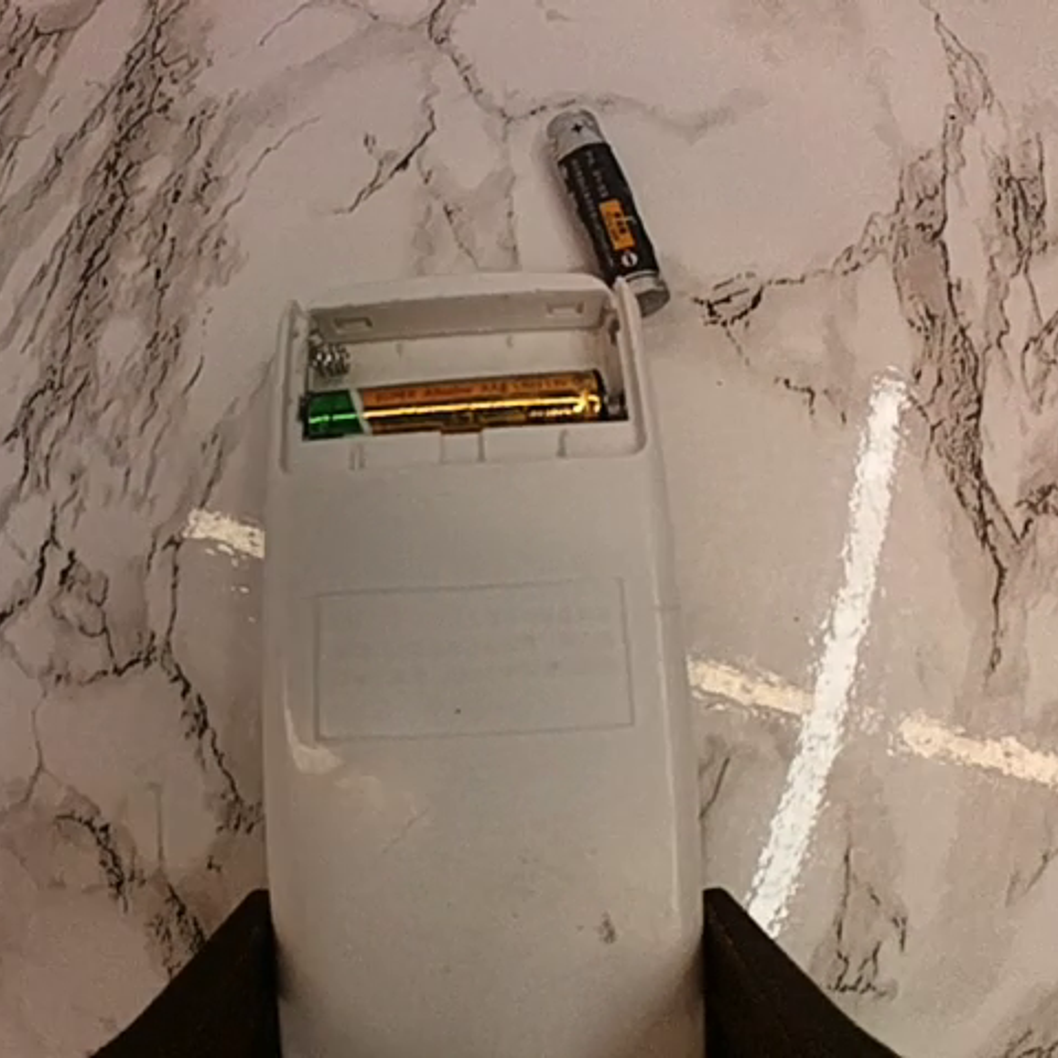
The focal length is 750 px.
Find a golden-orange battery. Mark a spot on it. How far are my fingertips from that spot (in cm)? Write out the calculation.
Where the fingertips would meet: at (491, 931), depth ≈ 9.3 cm
Golden-orange battery: at (461, 406), depth ≈ 10.2 cm
Ahead = object depth − fingertip depth = 10.2 − 9.3 = 0.9 cm
Right of the fingertips ≈ -0.4 cm
Down from the fingertips ≈ -7.2 cm
Total distance = √(ahead² + right² + down²) = √(0.9² + (-0.4)² + (-7.2)²) = 7.3 cm
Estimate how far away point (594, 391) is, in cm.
10.2
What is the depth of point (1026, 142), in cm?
12.3
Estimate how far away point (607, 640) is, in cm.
8.7
